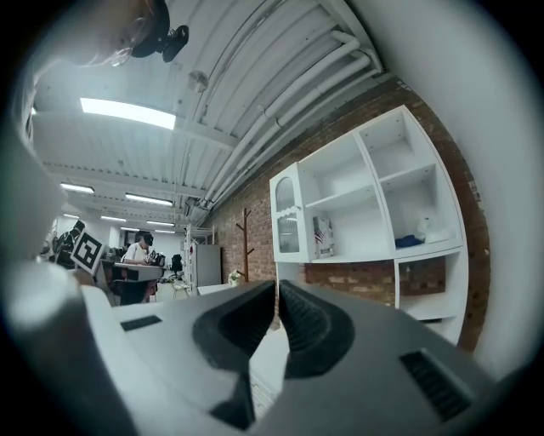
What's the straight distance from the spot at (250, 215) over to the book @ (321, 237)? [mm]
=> It comes to 1291 millimeters.
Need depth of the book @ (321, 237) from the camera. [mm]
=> About 739 millimeters.
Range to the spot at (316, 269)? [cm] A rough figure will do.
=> It's about 96 centimeters away.
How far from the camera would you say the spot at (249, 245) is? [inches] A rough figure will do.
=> 70 inches or so.
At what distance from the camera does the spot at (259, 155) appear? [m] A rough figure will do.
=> The depth is 1.57 meters.
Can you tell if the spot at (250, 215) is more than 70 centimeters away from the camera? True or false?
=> True.
